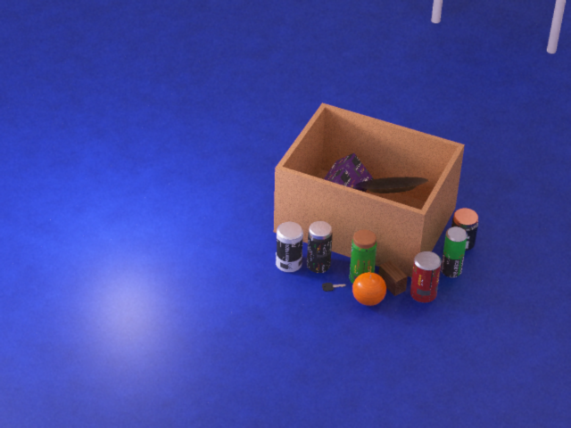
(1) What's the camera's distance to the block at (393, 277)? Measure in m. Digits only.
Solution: 3.30
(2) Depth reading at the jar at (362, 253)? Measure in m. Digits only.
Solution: 3.27
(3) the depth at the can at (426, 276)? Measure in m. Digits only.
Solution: 3.25
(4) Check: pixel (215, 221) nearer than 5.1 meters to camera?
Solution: yes
